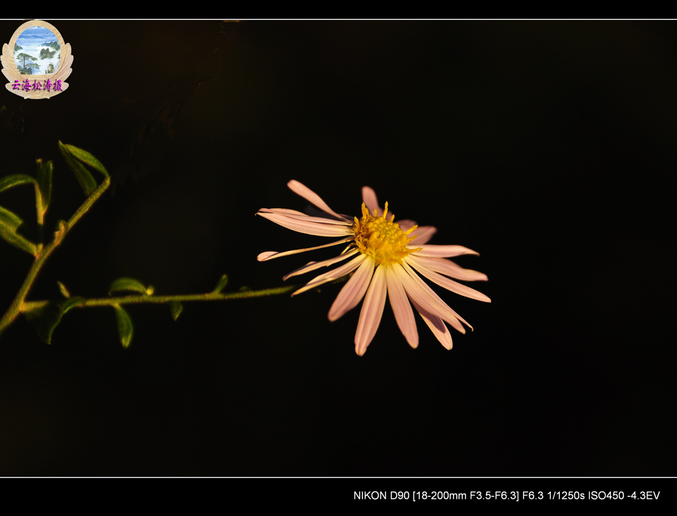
1. i need the depth for the yellow disc floret seen at column 382, row 237
Around 8.0 centimeters.
2. depth from camera for the pink daisy flower seen at column 381, row 267
Around 8.0 centimeters.
3. Roughly how long would you say the pink daisy flower seen at column 381, row 267 is?
Around 3.5 centimeters.
4. Estimate depth: the green leaf seen at column 50, row 316.
Around 6.4 centimeters.
